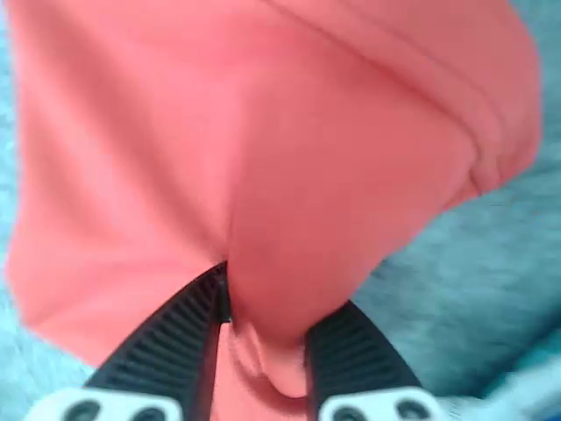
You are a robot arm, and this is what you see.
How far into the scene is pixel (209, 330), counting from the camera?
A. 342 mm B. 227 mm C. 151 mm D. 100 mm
D
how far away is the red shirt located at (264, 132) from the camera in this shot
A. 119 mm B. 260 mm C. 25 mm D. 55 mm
A
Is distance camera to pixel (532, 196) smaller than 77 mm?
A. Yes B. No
B
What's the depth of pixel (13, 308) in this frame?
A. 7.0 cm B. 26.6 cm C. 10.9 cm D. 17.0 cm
D
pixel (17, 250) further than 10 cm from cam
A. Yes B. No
A
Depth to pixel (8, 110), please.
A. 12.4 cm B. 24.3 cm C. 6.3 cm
A
